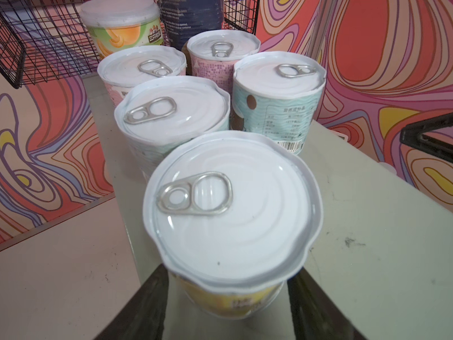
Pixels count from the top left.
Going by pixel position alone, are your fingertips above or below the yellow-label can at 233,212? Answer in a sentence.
In the image, the fingertips are below the yellow-label can at 233,212.
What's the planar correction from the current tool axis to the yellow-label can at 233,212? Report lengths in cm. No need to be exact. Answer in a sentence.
In the wrist camera view, aligning the jaws with the yellow-label can at 233,212 takes a move of 0 cm to the right and 4 cm up.
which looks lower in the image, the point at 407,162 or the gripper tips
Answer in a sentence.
In the image, the gripper tips appear lower than the point at 407,162.
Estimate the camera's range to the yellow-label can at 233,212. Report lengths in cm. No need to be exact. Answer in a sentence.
From the lens, the yellow-label can at 233,212 is about 8 cm away.
